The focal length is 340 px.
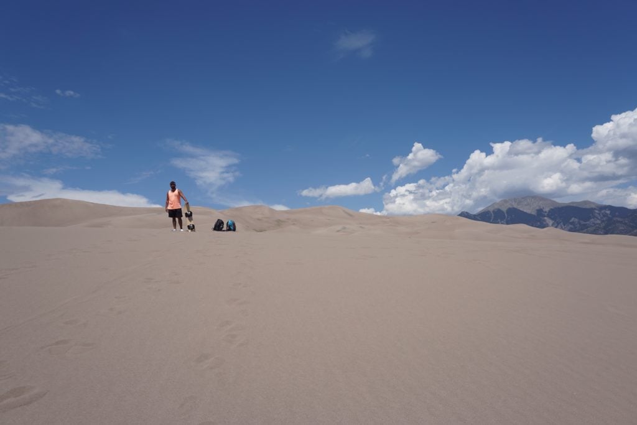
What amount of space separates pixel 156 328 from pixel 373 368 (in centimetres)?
198

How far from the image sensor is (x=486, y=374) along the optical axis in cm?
256

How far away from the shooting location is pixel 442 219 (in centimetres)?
3177

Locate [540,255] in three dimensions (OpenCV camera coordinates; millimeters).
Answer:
(5189, 1004, 7895)

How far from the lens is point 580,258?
7516mm

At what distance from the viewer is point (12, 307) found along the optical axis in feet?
11.1

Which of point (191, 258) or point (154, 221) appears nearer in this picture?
point (191, 258)

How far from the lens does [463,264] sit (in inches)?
252

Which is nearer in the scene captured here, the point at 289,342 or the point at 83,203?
the point at 289,342

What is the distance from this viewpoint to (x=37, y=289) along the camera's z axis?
3.96 metres

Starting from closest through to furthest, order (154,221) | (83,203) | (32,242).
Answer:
(32,242) < (154,221) < (83,203)

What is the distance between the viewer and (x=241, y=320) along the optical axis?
3.40 metres

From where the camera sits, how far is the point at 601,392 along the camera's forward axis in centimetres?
239

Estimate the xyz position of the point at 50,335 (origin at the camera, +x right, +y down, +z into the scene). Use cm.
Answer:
(-226, 104, 284)

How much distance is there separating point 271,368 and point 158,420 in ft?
2.74

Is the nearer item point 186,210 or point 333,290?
point 333,290

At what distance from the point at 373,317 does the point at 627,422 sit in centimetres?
203

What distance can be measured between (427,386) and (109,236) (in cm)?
864

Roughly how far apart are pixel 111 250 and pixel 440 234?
58.9ft

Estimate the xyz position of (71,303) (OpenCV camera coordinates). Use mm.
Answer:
(-2608, 965, 3559)

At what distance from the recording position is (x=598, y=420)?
6.89 ft

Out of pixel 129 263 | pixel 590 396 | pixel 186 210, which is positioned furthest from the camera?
pixel 186 210

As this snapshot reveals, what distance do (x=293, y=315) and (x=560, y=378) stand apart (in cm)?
234
